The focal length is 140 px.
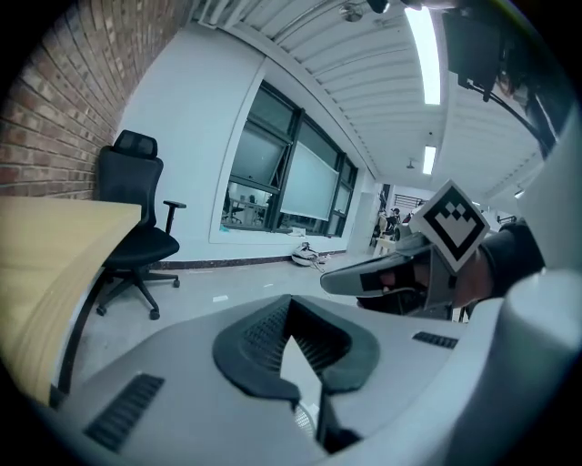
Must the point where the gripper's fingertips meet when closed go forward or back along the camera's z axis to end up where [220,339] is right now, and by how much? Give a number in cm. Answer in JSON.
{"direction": "back", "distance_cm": 6.1}

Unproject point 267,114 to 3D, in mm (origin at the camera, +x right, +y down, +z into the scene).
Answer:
(-316, -1756, 1683)

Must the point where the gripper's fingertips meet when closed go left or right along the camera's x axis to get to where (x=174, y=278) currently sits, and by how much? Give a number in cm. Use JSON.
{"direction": "left", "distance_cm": 95.9}

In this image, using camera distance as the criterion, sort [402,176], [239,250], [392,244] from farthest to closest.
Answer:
1. [402,176]
2. [239,250]
3. [392,244]

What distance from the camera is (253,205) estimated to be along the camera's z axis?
2.03 metres

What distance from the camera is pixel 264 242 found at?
1.83 m

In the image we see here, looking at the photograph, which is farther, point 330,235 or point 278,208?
point 330,235

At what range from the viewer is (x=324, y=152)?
270.8 centimetres

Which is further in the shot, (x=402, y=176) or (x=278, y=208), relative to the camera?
(x=402, y=176)

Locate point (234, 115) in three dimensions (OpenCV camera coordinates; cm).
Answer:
(-56.1, -118.9, 110.3)

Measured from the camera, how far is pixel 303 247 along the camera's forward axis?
225.7 cm

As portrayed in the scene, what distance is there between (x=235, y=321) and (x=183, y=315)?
41.45 inches

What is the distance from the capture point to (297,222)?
108.90 inches

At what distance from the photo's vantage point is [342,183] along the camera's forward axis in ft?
11.21

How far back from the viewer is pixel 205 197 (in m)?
1.19

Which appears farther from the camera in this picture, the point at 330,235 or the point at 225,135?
the point at 330,235

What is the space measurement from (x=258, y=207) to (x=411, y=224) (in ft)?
6.91

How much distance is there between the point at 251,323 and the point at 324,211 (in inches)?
129.35

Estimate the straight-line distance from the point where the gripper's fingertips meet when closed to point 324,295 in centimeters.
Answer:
154.3

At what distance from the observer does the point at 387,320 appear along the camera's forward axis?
0.06 metres

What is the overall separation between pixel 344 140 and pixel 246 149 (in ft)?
7.26

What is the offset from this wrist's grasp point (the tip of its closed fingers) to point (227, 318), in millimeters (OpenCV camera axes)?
(-43, -3, -43)

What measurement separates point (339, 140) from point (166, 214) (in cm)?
337.4

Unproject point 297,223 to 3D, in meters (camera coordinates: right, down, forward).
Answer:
(0.182, -0.150, 2.775)

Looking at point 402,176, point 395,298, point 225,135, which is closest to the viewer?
point 395,298

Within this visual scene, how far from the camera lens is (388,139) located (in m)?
2.29

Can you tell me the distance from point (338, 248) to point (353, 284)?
368.0cm
